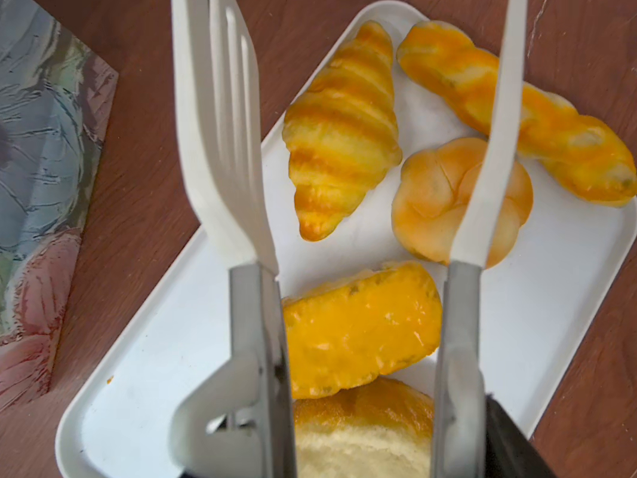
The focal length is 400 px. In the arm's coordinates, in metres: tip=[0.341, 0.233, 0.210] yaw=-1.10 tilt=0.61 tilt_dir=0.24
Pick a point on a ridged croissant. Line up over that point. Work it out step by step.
Ridged croissant: pixel (342, 136)
Spot straight below the gripper: (331, 320)
Offset right in the picture: about 0.004 m
Offset up in the picture: about 0.106 m
Picture right, in the arm's axes = (cos(yaw), sin(yaw)) = (cos(-1.10), sin(-1.10)) = (0.454, -0.891)
Picture up, in the arm's axes = (-sin(yaw), cos(yaw)) = (0.891, 0.454)
Move = offset right * picture right + offset up * picture up = 0.004 * (0.454, -0.891) + 0.106 * (0.891, 0.454) = (0.096, 0.045) m
Target = tip + move = (0.341, 0.233) + (0.096, 0.045) = (0.437, 0.278) m
Length of the move = sqrt(0.096^2 + 0.045^2) = 0.106 m
Lined up before moving (within 0.02 m)? 0.106 >= 0.02, so no
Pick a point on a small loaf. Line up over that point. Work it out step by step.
Small loaf: pixel (360, 329)
Spot straight below the gripper: (331, 320)
Offset right in the picture: about 0.018 m
Offset up in the picture: about -0.005 m
Picture right, in the arm's axes = (cos(yaw), sin(yaw)) = (cos(-1.10), sin(-1.10)) = (0.454, -0.891)
Picture up, in the arm's axes = (-sin(yaw), cos(yaw)) = (0.891, 0.454)
Move = offset right * picture right + offset up * picture up = 0.018 * (0.454, -0.891) + (-0.005) * (0.891, 0.454) = (0.004, -0.018) m
Target = tip + move = (0.341, 0.233) + (0.004, -0.018) = (0.345, 0.215) m
Length of the move = sqrt(0.004^2 + (-0.018)^2) = 0.018 m
Lined up before moving (within 0.02 m)? 0.018 < 0.02, so yes
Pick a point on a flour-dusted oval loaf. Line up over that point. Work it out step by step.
Flour-dusted oval loaf: pixel (360, 471)
Spot straight below the gripper: (331, 320)
Offset right in the picture: about 0.017 m
Offset up in the picture: about -0.076 m
Picture right, in the arm's axes = (cos(yaw), sin(yaw)) = (cos(-1.10), sin(-1.10)) = (0.454, -0.891)
Picture up, in the arm's axes = (-sin(yaw), cos(yaw)) = (0.891, 0.454)
Move = offset right * picture right + offset up * picture up = 0.017 * (0.454, -0.891) + (-0.076) * (0.891, 0.454) = (-0.060, -0.050) m
Target = tip + move = (0.341, 0.233) + (-0.060, -0.050) = (0.281, 0.183) m
Length of the move = sqrt((-0.060)^2 + (-0.050)^2) = 0.078 m
Lined up before moving (within 0.02 m)? 0.078 >= 0.02, so no
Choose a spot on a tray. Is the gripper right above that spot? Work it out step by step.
Tray: pixel (559, 279)
Spot straight below the gripper: (331, 320)
Offset right in the picture: about 0.179 m
Offset up in the picture: about 0.020 m
Picture right, in the arm's axes = (cos(yaw), sin(yaw)) = (cos(-1.10), sin(-1.10)) = (0.454, -0.891)
Picture up, in the arm's axes = (-sin(yaw), cos(yaw)) = (0.891, 0.454)
Move = offset right * picture right + offset up * picture up = 0.179 * (0.454, -0.891) + 0.020 * (0.891, 0.454) = (0.099, -0.150) m
Target = tip + move = (0.341, 0.233) + (0.099, -0.150) = (0.440, 0.083) m
Length of the move = sqrt(0.099^2 + (-0.150)^2) = 0.180 m
Lined up (within 0.02 m)? 0.180 >= 0.02, so no
